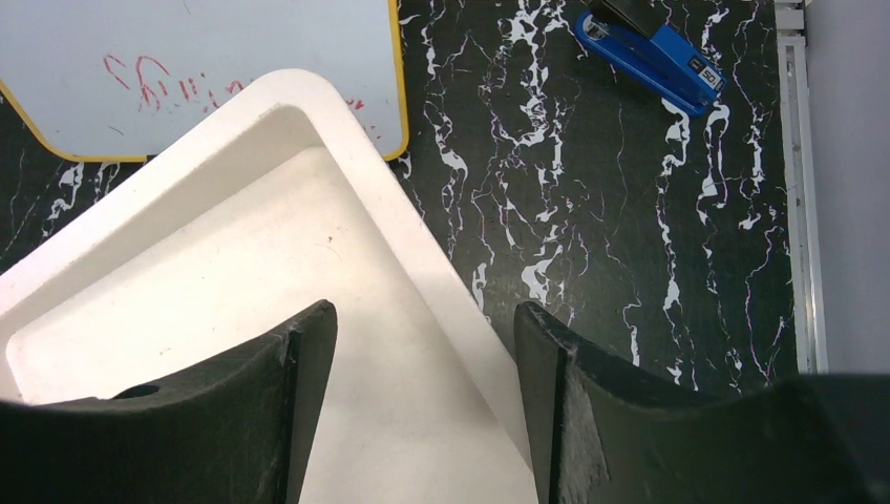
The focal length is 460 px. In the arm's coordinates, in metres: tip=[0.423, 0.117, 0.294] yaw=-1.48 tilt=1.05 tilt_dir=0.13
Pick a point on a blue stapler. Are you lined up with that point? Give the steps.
Blue stapler: at (622, 30)
Going straight down, the gripper lands at: (421, 310)
Offset right in the picture ≈ 0.160 m
Offset up in the picture ≈ 0.267 m
Picture right, in the arm's axes = (cos(yaw), sin(yaw)) = (cos(-1.48), sin(-1.48)) = (0.091, -0.996)
Picture up, in the arm's axes = (-sin(yaw), cos(yaw)) = (0.996, 0.091)
Move = offset right × picture right + offset up × picture up = 0.160 × (0.091, -0.996) + 0.267 × (0.996, 0.091) = (0.280, -0.135) m
Goal = tip + move = (0.423, 0.117) + (0.280, -0.135) = (0.703, -0.018) m
Length of the move = √(0.280² + (-0.135)²) = 0.311 m
Lined up (within 0.02 m)? 0.311 ≥ 0.02, so no
